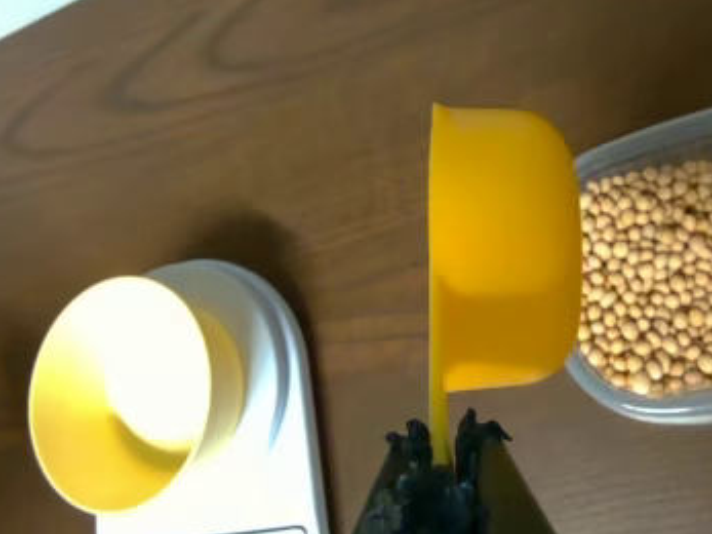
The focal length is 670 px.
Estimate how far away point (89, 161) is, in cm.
49.7
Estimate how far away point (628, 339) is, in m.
0.268
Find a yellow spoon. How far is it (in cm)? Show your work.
Pixel: (503, 185)
Edges: (429, 284), (579, 284)
Span in the image = 579 - 429 = 150 px
Physical span ≈ 2.5 cm
Distance = focal length × physical span / span in the image = 670 × 2.5 / 150 = 11.2 cm
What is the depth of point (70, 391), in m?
0.367
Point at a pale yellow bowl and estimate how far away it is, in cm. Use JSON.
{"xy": [138, 383], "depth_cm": 38.4}
